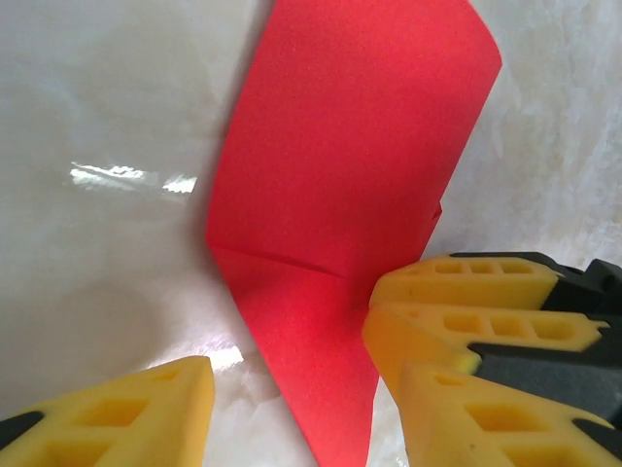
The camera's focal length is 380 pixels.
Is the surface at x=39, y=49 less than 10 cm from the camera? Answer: yes
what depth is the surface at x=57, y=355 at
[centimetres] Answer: Close to 9 cm.
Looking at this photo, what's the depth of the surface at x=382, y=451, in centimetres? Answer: It's roughly 18 cm from the lens.
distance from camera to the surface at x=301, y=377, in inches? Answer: Maybe 5 in.
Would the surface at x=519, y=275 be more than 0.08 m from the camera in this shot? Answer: yes
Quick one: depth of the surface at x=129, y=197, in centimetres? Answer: It's about 9 cm away.
